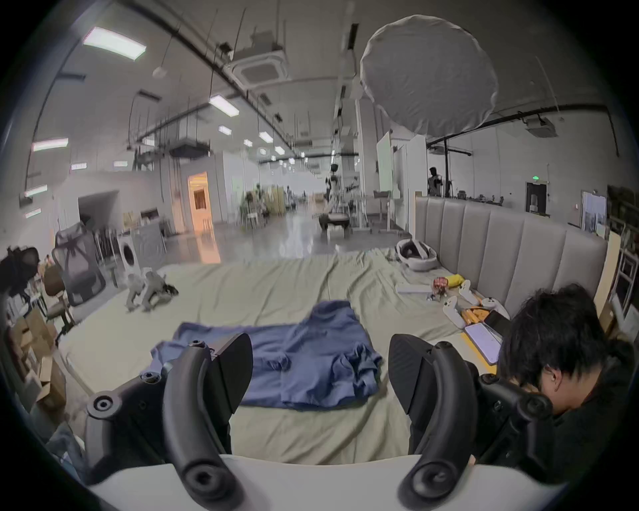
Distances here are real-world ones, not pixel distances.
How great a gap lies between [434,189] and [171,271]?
17.917 feet

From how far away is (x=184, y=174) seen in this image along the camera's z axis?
6.026 metres

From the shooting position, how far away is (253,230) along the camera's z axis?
213.87 inches

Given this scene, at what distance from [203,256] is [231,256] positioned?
2.655ft

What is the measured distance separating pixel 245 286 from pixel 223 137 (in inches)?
312.52

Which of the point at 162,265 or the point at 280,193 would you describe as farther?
the point at 280,193

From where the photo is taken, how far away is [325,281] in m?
0.850

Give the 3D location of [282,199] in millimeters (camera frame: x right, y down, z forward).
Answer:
(-1431, -2210, 7071)

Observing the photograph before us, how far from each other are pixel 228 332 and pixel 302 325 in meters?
0.241

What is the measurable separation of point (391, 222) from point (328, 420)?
15.840ft

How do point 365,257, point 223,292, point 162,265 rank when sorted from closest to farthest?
point 223,292 < point 365,257 < point 162,265

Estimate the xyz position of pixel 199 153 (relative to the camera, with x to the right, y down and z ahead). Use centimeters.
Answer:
(-465.6, -398.5, 571.7)

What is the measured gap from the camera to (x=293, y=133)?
7152 millimetres

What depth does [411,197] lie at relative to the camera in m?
3.058

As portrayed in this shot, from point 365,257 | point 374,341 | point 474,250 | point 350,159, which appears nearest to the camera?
point 374,341

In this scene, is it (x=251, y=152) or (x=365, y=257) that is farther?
(x=251, y=152)

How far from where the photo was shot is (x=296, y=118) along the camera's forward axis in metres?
6.637

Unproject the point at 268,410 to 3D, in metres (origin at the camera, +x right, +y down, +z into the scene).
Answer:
(-0.104, 0.315, 0.293)

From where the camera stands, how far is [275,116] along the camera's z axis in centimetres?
650.4

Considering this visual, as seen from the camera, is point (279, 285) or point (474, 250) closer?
point (474, 250)

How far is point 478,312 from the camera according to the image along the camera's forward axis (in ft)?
1.567

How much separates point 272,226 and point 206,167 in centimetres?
403.6

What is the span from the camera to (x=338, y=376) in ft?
1.159
